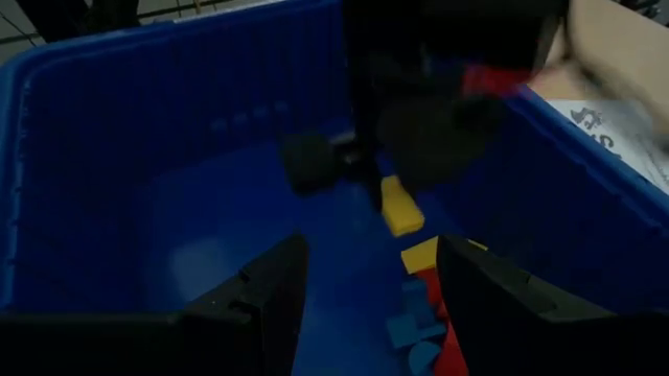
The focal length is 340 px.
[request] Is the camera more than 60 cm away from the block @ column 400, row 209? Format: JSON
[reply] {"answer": false}
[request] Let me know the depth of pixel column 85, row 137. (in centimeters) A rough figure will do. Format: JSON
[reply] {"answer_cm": 38}
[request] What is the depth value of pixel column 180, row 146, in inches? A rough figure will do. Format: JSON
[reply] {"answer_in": 19}
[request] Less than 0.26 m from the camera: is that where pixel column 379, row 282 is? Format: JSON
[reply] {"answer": false}
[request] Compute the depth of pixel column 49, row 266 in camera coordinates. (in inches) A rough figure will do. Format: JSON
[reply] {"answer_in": 10}
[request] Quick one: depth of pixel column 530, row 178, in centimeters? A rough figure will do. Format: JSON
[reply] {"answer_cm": 32}
